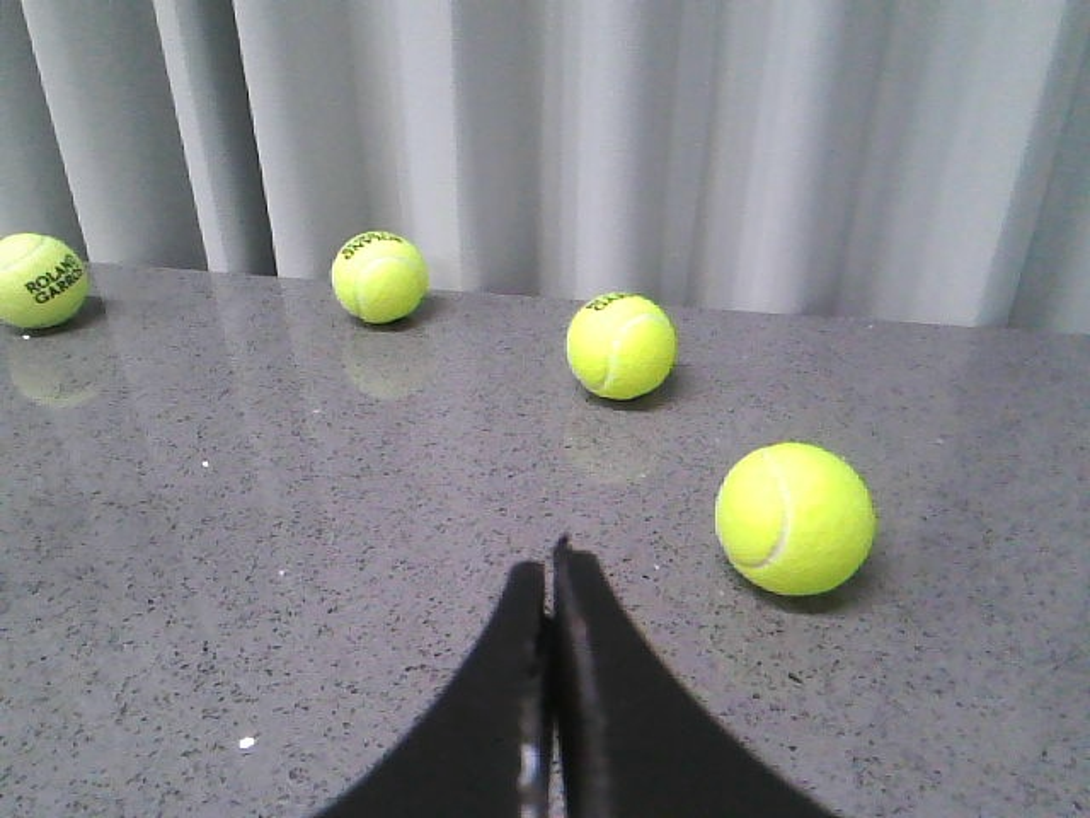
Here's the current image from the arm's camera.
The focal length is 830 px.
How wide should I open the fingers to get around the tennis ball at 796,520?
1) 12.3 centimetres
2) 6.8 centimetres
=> 2
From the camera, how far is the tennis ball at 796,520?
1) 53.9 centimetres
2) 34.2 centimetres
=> 2
